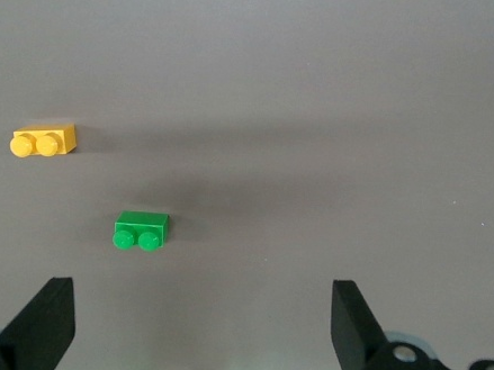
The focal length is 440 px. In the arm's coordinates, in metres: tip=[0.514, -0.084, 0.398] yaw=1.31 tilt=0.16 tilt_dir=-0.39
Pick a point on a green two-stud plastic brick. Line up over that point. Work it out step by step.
Green two-stud plastic brick: at (141, 228)
Where the gripper would land: (231, 95)
Error right in the picture ≈ -0.117 m
Error up in the picture ≈ -0.162 m
Picture right, in the arm's axes = (cos(yaw), sin(yaw)) = (cos(1.31), sin(1.31)) = (0.258, 0.966)
Picture up, in the arm's axes = (-sin(yaw), cos(yaw)) = (-0.966, 0.258)
Move = error right × picture right + error up × picture up = -0.117 × (0.258, 0.966) + (-0.162) × (-0.966, 0.258) = (0.126, -0.155) m
Target = tip + move = (0.514, -0.084) + (0.126, -0.155) = (0.640, -0.239) m
Length of the move = √(0.126² + (-0.155)²) = 0.200 m
Lined up already (within 0.02 m)? 0.200 ≥ 0.02, so no
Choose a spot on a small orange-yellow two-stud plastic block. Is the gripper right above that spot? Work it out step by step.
Small orange-yellow two-stud plastic block: at (47, 141)
Where the gripper would land: (231, 95)
Error right in the picture ≈ -0.220 m
Error up in the picture ≈ -0.041 m
Picture right, in the arm's axes = (cos(yaw), sin(yaw)) = (cos(1.31), sin(1.31)) = (0.258, 0.966)
Picture up, in the arm's axes = (-sin(yaw), cos(yaw)) = (-0.966, 0.258)
Move = error right × picture right + error up × picture up = -0.220 × (0.258, 0.966) + (-0.041) × (-0.966, 0.258) = (-0.017, -0.223) m
Target = tip + move = (0.514, -0.084) + (-0.017, -0.223) = (0.497, -0.307) m
Length of the move = √((-0.017)² + (-0.223)²) = 0.224 m
Lined up (within 0.02 m)? 0.224 ≥ 0.02, so no
